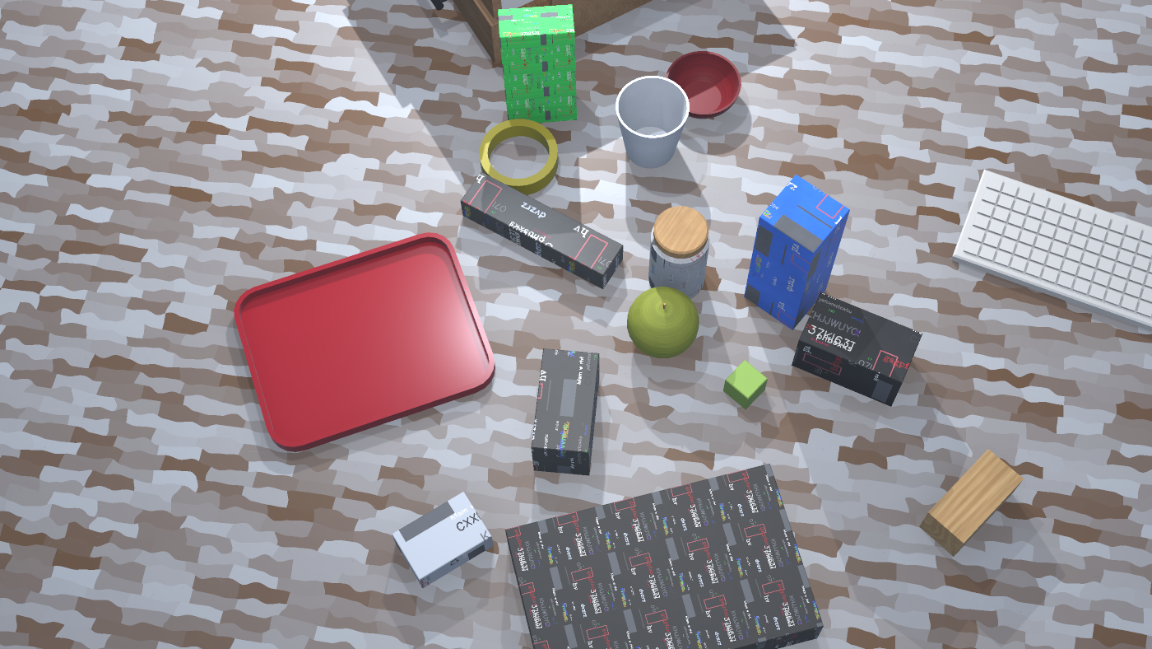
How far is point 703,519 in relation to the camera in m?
1.608

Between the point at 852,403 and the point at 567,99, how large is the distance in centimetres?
50.8

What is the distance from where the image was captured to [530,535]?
160.3 cm

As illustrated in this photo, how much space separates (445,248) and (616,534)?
429mm

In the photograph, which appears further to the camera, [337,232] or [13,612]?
[337,232]

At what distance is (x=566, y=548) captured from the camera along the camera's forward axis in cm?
159.7

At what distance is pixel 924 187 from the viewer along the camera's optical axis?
184.2 centimetres

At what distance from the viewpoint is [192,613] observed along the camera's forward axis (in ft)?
5.343

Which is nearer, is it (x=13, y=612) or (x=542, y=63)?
(x=13, y=612)

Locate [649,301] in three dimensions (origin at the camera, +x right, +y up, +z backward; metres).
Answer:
(0.083, 0.026, -1.699)

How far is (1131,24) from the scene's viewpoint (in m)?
1.941

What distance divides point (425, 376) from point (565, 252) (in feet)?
0.719

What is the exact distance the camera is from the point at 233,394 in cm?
173.8

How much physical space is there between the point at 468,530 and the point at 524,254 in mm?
362

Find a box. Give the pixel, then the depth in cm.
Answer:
[539, 63], 177.4 cm

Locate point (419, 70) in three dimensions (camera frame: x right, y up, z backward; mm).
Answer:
(-201, 326, -1927)

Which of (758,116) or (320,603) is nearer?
(320,603)

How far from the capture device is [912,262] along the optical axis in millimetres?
1798
